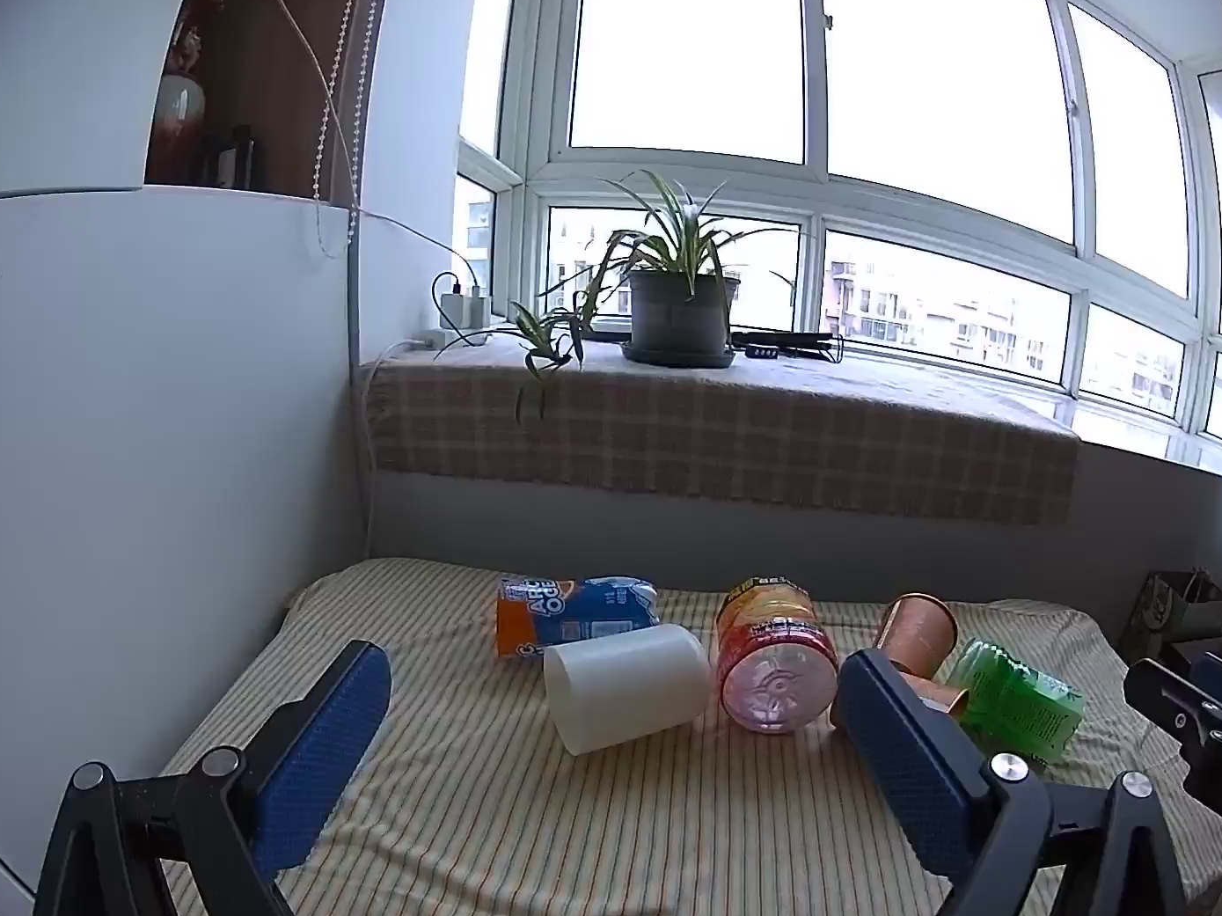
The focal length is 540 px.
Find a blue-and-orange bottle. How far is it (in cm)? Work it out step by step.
Location: (578, 611)
Edge pixels: (496, 617), (657, 616)
Size in the image = sqrt((657 - 496)**2 + (617 - 616)**2) = 161 px
Real size ~ 12.2 cm
Depth = focal length * real size / size in the image = 540 * 12.2 / 161 = 40.9 cm
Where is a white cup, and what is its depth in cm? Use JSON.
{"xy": [627, 686], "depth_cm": 31.5}
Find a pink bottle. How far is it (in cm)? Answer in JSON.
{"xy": [776, 661], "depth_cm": 33.2}
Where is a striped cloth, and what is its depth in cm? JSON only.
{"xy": [608, 890], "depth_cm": 23.3}
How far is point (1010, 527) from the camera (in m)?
0.57
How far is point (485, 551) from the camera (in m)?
0.66
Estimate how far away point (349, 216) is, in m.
0.53
